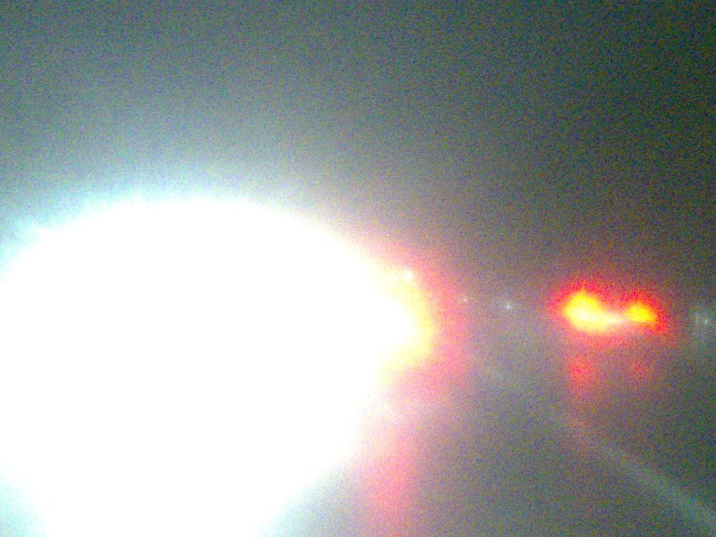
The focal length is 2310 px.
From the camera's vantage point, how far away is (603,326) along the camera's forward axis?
50.3m

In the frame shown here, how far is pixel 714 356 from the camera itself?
54.4m

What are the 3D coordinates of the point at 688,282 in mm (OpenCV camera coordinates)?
(7841, 329, 54559)

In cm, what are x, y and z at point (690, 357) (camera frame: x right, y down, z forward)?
(788, 209, 5442)

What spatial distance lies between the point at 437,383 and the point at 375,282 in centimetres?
128

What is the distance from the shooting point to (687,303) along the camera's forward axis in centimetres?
5439

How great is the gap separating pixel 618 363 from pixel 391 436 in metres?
26.1

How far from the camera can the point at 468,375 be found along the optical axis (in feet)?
82.2

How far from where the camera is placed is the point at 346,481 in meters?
24.9

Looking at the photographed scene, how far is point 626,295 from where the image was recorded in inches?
1999

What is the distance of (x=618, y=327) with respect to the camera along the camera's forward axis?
50553mm

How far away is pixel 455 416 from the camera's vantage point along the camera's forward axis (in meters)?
24.8

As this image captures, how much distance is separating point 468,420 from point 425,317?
1218 mm

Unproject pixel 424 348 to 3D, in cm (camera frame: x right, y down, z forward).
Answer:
(72, 86, 2509)

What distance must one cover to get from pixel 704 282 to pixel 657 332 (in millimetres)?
4271

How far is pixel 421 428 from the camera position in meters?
25.1
